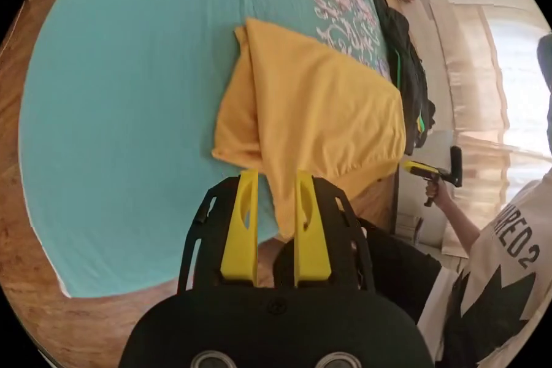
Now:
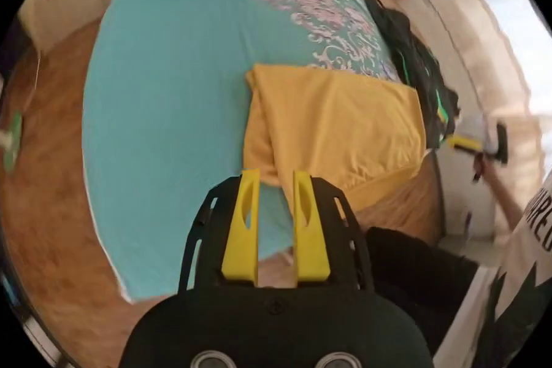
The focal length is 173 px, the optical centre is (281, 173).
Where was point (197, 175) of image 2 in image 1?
[151, 147]
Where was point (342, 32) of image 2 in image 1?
[348, 16]
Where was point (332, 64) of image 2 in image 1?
[333, 44]
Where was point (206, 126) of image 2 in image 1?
[173, 81]
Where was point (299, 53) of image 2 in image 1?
[301, 22]
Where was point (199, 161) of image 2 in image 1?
[156, 127]
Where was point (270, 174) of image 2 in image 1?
[250, 154]
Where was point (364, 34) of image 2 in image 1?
[367, 26]
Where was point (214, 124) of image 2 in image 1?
[185, 80]
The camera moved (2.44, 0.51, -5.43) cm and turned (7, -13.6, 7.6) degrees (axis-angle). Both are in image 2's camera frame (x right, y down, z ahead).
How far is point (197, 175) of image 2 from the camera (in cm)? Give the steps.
Match in image 1: (151, 147)
Lens distortion: too large to triangulate
Depth by eye ≈ 22.8 cm
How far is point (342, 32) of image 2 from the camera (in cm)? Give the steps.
Match in image 1: (348, 16)
Lens distortion: too large to triangulate
Depth by eye ≈ 39.5 cm
